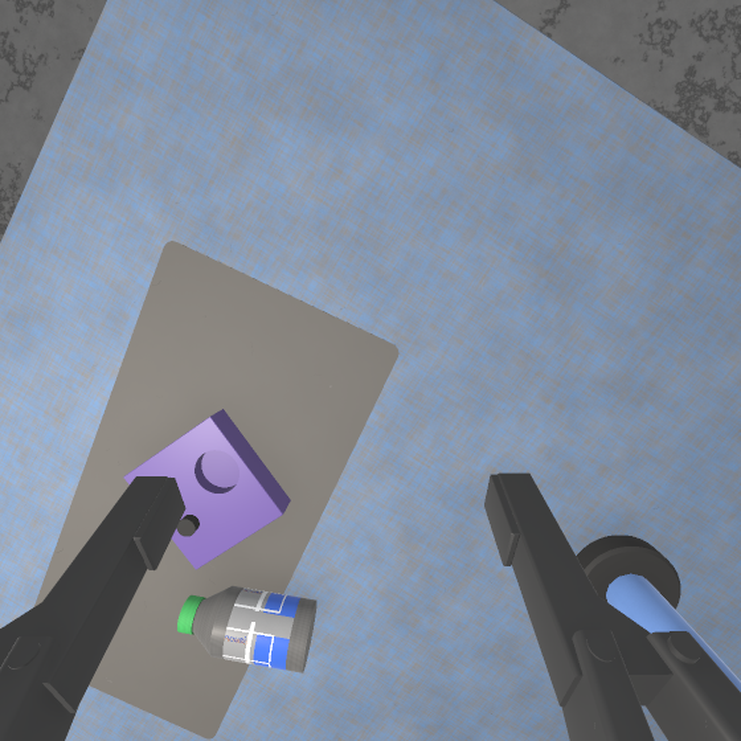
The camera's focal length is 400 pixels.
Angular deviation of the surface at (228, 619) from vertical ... 45 degrees
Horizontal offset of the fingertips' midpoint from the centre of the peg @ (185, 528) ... 21.4 centimetres
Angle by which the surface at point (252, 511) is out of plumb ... 90 degrees
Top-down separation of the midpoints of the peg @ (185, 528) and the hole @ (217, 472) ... 5.6 centimetres
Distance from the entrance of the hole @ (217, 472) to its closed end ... 1.3 centimetres
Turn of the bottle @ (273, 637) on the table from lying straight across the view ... 8 degrees
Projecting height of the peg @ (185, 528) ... 0.8 centimetres
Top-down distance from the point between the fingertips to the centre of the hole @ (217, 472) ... 16.3 centimetres
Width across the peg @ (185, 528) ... 1.7 centimetres
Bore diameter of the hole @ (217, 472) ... 4.0 centimetres
